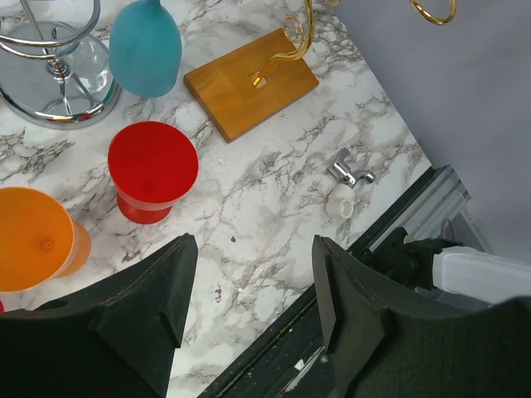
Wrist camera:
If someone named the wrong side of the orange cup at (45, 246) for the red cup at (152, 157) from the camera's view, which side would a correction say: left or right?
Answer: right
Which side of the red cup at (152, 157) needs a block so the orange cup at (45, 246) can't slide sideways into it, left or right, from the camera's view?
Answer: left
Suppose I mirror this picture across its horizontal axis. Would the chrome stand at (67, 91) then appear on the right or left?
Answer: left
